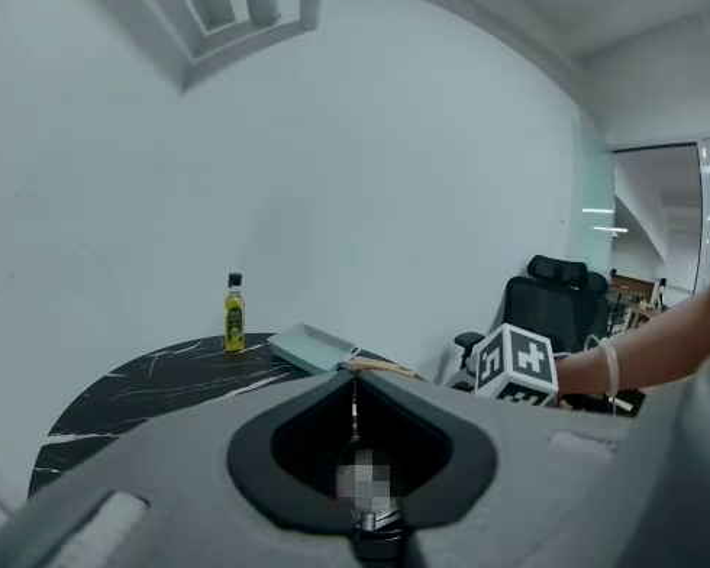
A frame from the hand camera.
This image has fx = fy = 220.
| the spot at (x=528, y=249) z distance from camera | 113 cm |
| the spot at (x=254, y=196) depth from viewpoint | 79 cm |
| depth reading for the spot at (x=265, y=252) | 85 cm |
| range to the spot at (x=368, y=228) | 91 cm |
